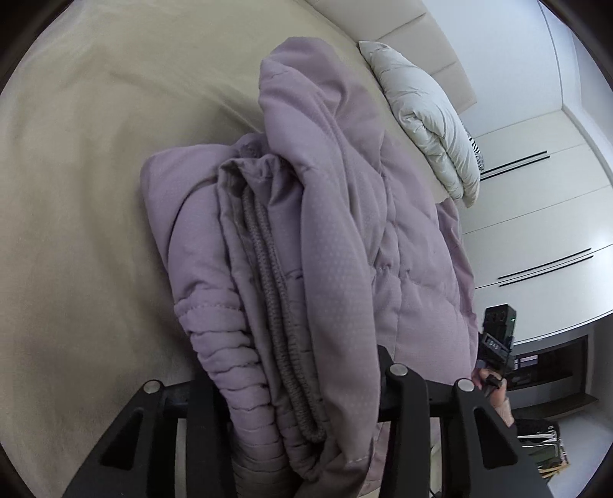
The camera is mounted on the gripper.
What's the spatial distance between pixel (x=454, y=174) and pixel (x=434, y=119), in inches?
15.1 inches.
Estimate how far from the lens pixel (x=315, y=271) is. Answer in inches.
2.7 inches.
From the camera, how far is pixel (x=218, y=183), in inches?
3.4 inches.
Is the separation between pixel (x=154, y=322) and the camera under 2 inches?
No.
